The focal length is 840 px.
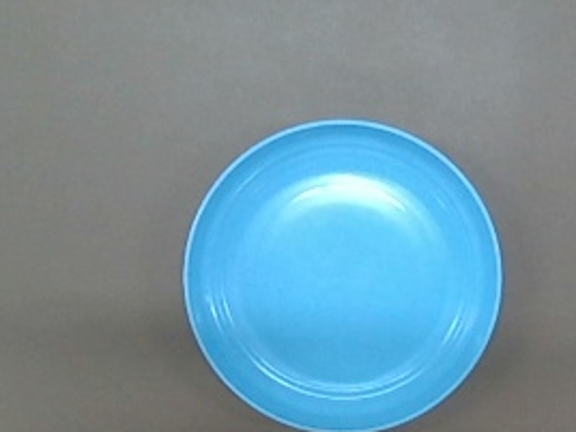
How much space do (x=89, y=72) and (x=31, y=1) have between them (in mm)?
54

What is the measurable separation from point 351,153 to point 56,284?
8.18 inches

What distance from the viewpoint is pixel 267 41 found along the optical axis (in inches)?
21.10

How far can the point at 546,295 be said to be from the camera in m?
0.53

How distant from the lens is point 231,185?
0.52 meters

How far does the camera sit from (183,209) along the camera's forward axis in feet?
1.79

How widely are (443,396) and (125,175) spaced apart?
0.25 meters

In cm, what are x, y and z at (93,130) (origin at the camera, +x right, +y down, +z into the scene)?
(-12.0, -5.2, 54.6)

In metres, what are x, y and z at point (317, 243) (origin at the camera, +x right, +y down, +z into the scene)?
(0.019, 0.019, 0.535)

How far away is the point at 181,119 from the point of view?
1.779 feet

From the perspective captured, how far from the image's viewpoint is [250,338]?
537 mm

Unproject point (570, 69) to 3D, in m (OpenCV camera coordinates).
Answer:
(0.179, -0.092, 0.524)

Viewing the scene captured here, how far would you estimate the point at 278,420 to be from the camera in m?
0.52

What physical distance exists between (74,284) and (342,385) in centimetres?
18.5

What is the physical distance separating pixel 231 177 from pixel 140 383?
5.97 inches

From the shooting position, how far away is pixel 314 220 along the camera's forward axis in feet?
1.75

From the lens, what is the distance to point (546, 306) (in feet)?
1.75

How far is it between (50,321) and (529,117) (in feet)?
1.10
